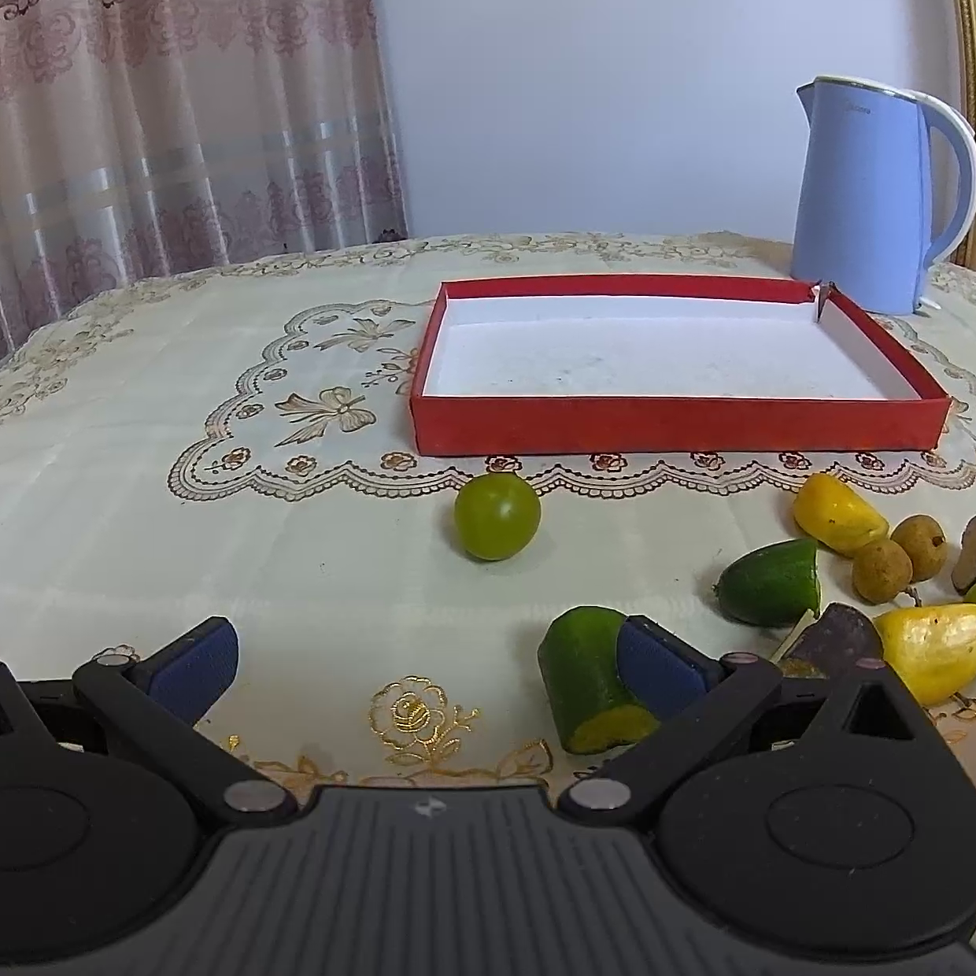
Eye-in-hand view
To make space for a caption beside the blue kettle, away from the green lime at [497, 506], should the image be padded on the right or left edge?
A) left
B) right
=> B
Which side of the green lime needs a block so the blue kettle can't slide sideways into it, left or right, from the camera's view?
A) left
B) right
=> B
